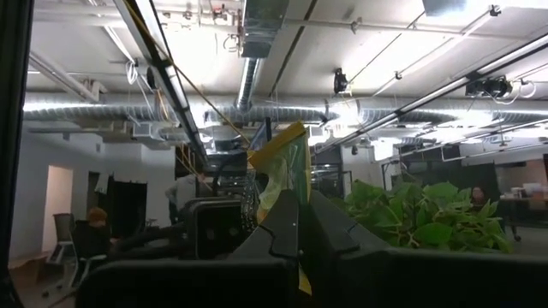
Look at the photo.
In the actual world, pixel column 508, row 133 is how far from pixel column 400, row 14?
374.1 cm
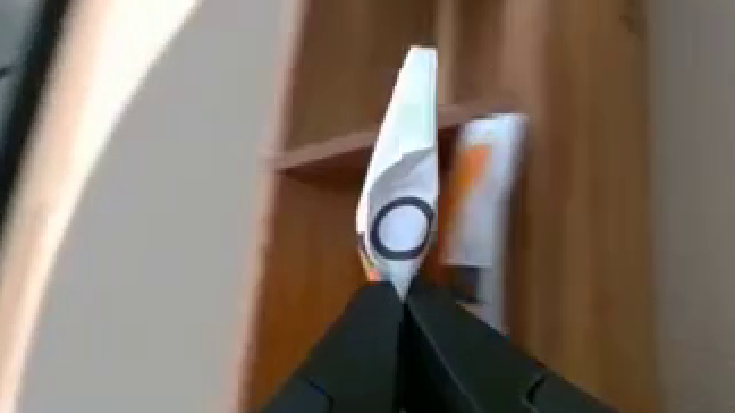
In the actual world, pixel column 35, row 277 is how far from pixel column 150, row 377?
14.1 cm
